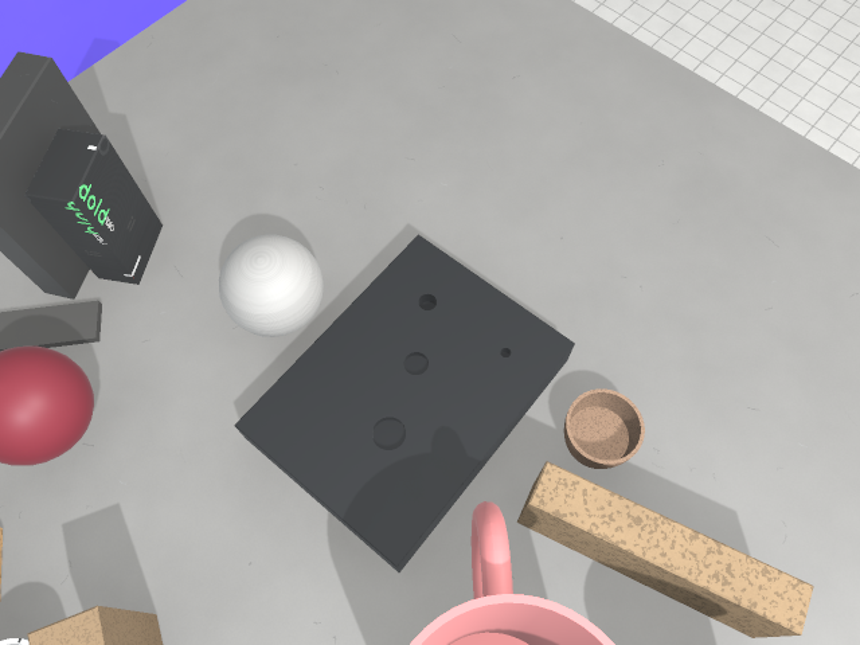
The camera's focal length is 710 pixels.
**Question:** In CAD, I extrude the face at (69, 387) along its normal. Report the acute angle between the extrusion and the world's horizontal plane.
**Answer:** 27 degrees.

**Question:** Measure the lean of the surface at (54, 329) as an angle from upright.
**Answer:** 90 degrees.

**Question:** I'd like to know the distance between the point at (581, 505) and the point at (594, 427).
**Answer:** 6 cm.

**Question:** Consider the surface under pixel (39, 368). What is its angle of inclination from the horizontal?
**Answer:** 38 degrees.

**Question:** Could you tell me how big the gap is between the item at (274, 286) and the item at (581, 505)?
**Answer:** 13 cm.

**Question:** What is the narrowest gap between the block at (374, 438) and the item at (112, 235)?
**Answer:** 10 cm.

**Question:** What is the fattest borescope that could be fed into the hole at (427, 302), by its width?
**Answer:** 1 cm.

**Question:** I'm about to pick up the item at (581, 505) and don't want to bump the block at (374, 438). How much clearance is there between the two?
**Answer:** 2 cm.

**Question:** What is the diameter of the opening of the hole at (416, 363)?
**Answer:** 1 cm.

